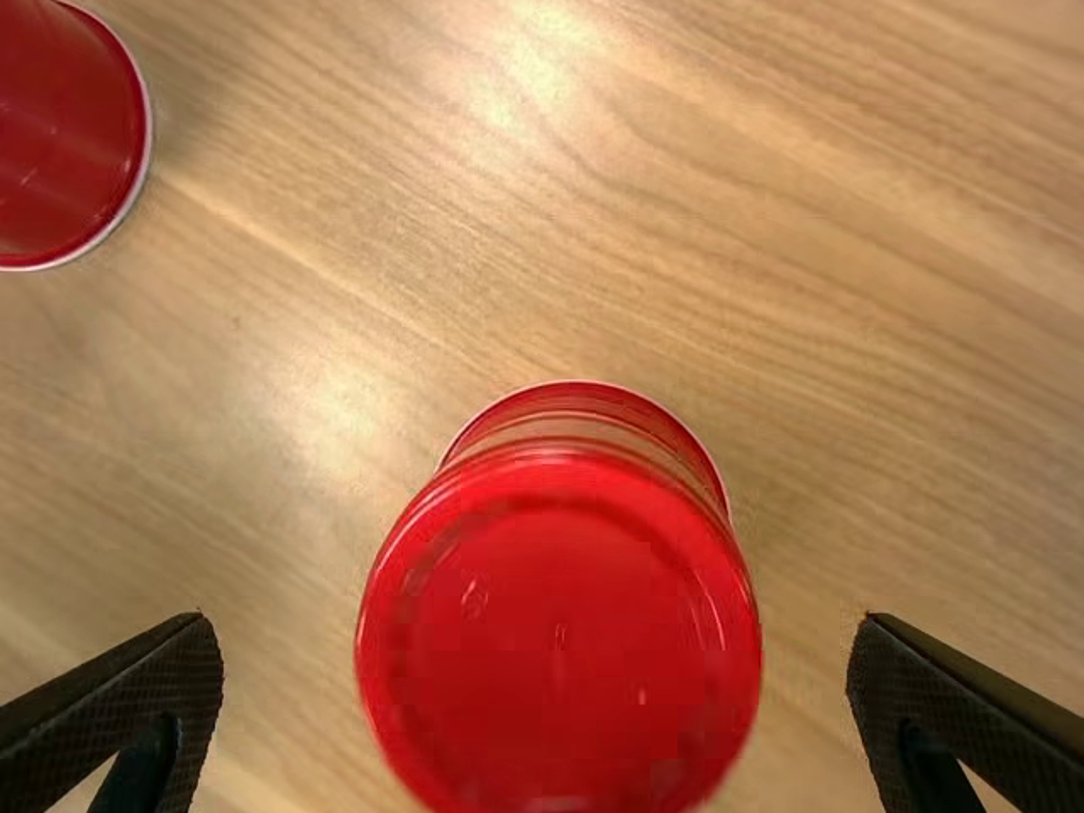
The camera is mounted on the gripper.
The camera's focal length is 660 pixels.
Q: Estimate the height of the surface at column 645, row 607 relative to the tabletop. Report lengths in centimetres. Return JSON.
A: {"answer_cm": 11.4}
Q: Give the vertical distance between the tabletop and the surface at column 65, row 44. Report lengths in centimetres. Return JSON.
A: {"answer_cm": 2.6}
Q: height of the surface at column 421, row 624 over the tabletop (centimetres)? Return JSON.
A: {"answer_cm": 11.3}
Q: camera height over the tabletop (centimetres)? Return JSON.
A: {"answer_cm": 21.1}
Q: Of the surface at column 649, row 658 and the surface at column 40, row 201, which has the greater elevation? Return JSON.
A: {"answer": "surface at column 649, row 658"}
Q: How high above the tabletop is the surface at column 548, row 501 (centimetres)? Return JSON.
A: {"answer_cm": 11.4}
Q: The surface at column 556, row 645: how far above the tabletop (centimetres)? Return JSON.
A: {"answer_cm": 11.3}
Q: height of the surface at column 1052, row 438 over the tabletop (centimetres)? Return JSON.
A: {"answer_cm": 0.0}
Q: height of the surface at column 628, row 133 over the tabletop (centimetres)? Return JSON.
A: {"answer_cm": 0.0}
